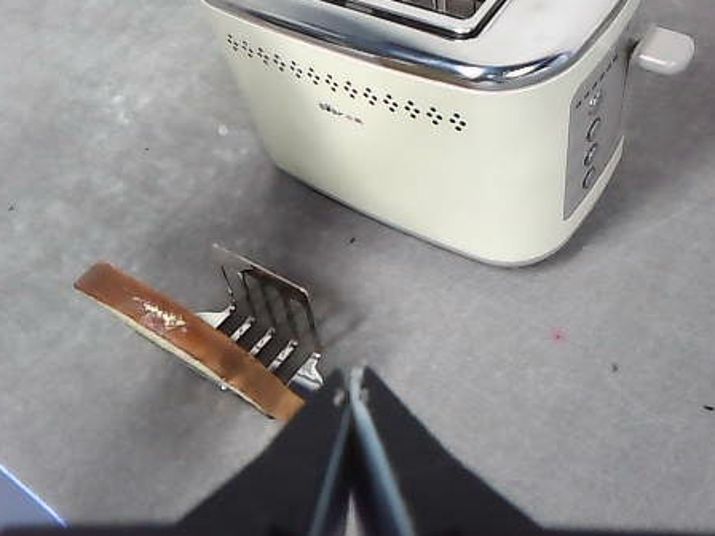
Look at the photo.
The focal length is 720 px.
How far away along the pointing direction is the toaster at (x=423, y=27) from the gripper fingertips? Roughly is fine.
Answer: Roughly 27 cm.
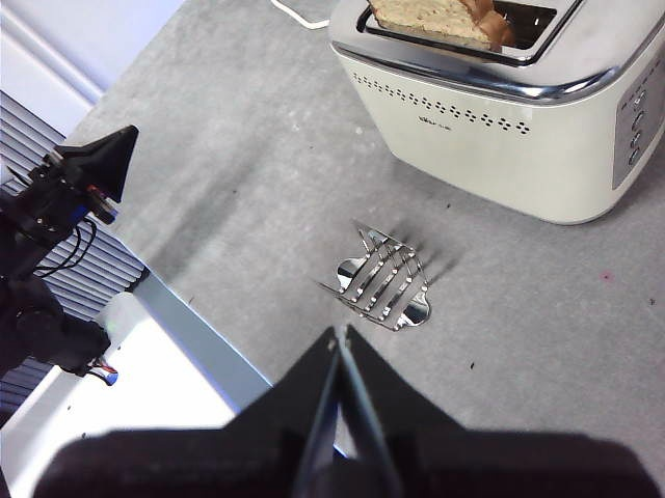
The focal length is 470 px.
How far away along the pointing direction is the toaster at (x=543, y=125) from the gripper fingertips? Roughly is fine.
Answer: Roughly 21 cm.
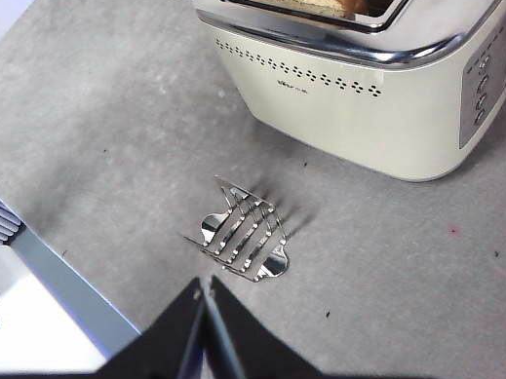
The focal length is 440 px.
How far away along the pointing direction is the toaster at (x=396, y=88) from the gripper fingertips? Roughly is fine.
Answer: Roughly 21 cm.
